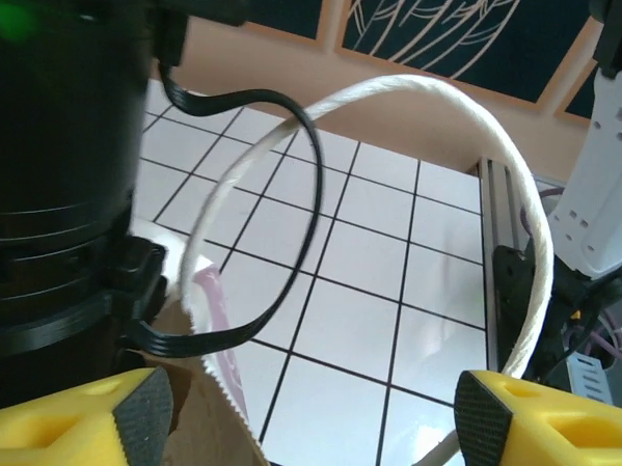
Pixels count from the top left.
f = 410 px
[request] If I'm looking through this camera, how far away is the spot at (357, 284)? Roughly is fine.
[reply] 47 centimeters
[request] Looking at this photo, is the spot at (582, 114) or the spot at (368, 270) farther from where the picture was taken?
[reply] The spot at (582, 114)
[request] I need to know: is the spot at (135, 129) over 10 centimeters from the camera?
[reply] No
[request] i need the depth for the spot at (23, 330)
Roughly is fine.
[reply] 8 centimeters
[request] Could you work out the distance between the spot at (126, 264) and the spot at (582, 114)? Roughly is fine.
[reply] 71 centimeters
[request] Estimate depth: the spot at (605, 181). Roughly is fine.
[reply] 27 centimeters
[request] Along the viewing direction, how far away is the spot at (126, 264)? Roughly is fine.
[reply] 9 centimeters
